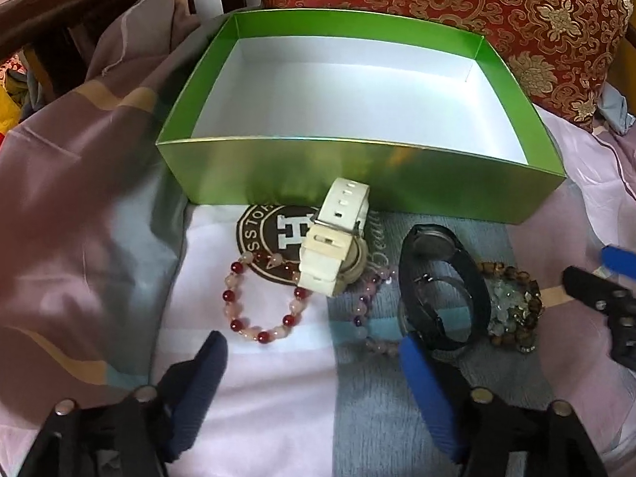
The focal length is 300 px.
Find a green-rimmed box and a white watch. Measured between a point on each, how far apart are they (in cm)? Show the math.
Green-rimmed box: at (293, 101), depth ≈ 26.7 cm
White watch: at (334, 251), depth ≈ 14.6 cm
Difference in the image plane ≈ 15.2 cm
Depth difference = 26.7 − 14.6 = 12.1 cm
Total distance = √(difference in the image plane² + depth difference²) = √(15.2² + 12.1²) = 19.4 cm
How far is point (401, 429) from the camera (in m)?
0.15
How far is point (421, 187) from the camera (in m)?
0.18
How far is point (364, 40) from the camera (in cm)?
26.1
